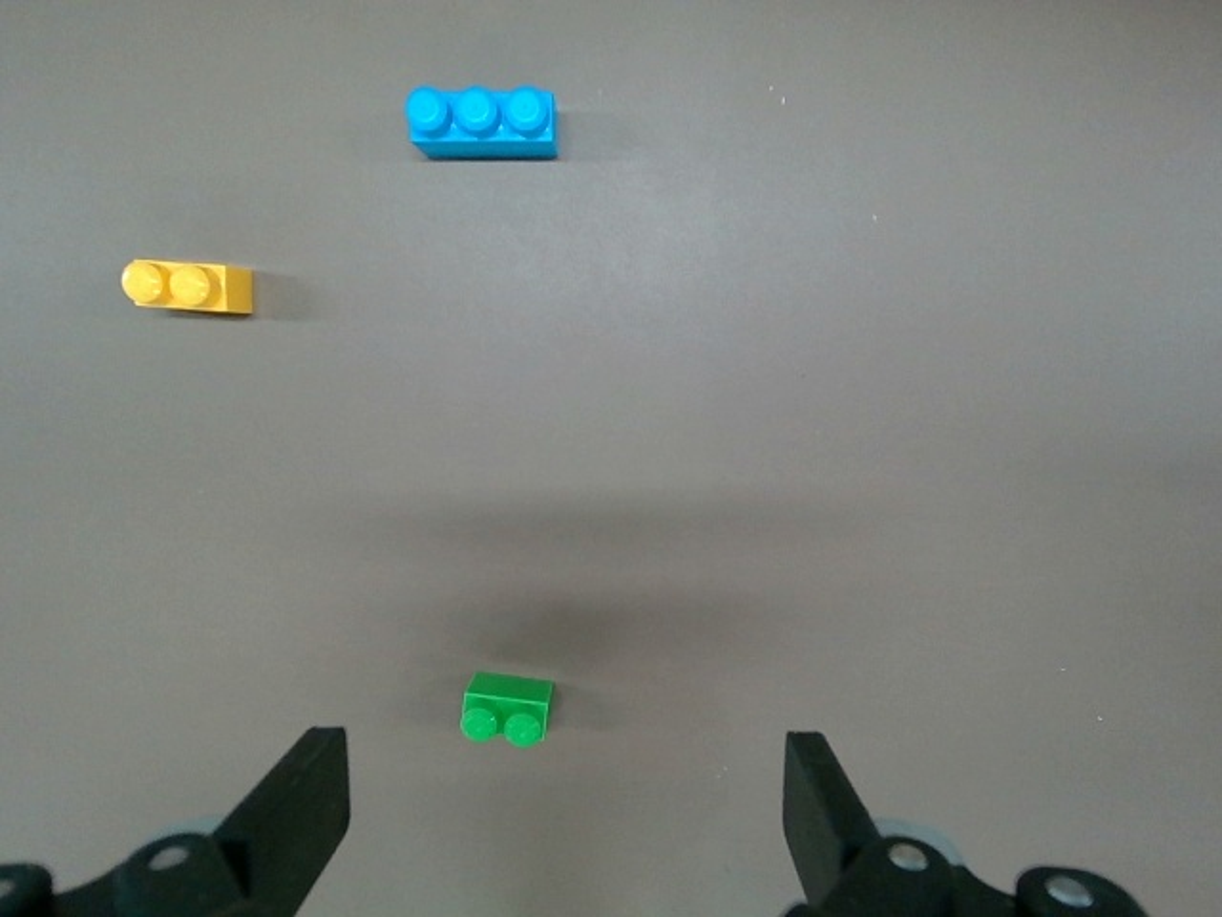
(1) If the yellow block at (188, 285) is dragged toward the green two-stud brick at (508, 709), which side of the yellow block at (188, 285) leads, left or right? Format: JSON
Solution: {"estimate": "right"}
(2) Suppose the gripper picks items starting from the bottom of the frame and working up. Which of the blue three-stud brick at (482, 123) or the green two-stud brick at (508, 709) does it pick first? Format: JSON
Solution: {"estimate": "the green two-stud brick"}
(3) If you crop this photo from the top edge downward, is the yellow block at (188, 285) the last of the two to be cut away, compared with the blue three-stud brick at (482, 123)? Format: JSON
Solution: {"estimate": "yes"}
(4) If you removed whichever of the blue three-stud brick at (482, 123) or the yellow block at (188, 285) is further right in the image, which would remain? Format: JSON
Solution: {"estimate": "the yellow block"}
